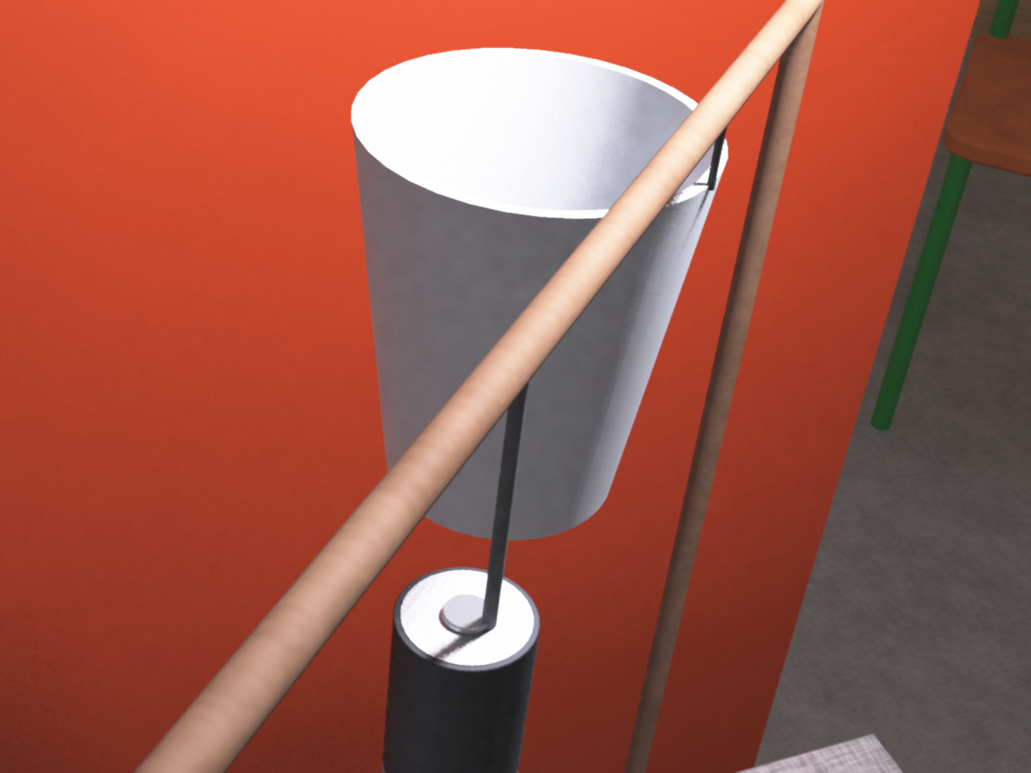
Operator: As seen in the photo, which lies farther from the camera: the battery seen at (458, 676) or the cup seen at (506, 254)?
1) the cup 2) the battery
Robot: 1) the cup
Operator: Please tell me the depth of the spot at (440, 239) as seen from the camera.
1) 27 inches 2) 12 inches
Robot: 2) 12 inches
Operator: Less than 20 inches between the lens and the spot at (817, 3)?
1) Yes 2) No
Robot: 1) Yes
